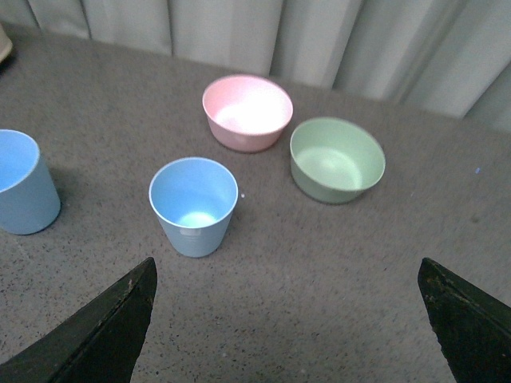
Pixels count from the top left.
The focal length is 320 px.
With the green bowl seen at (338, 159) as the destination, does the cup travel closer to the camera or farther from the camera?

Farther

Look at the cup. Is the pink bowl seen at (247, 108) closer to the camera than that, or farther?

Farther

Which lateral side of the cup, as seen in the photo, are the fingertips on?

Right

